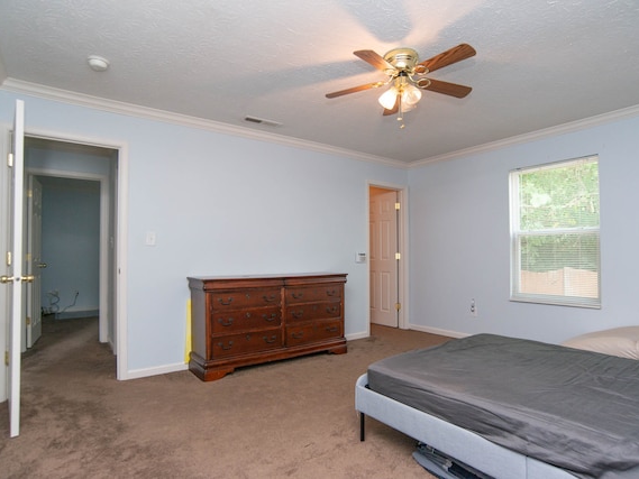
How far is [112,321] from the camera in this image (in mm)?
4486

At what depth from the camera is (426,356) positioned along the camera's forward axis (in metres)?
2.42

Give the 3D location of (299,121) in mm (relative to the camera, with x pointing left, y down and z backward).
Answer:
(210, -1203, -3862)

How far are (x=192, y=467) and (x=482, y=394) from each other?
5.03 ft

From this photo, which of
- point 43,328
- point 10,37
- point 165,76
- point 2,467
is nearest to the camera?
point 2,467

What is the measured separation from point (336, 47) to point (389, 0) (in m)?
0.52

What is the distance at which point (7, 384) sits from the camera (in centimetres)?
279

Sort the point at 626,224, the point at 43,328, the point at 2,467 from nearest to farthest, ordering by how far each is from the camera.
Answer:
1. the point at 2,467
2. the point at 626,224
3. the point at 43,328

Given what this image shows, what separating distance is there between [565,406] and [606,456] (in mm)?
322

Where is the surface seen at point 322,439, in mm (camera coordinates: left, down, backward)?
(-19, 1221, -2315)

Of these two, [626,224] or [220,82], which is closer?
[220,82]

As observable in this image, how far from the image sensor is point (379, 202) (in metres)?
6.05

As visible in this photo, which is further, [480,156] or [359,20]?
[480,156]

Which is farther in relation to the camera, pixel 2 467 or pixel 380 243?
pixel 380 243

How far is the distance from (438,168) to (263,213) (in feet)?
8.67

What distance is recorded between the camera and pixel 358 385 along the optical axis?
7.52 feet

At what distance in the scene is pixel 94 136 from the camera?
3.28m

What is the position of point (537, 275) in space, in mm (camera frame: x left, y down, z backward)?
(-2471, 408, -4355)

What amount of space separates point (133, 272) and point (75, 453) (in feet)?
5.34

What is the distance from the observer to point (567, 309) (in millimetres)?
4016

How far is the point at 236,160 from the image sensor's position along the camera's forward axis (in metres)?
4.08

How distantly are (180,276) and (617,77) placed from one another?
13.3ft

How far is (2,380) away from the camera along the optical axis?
284 centimetres
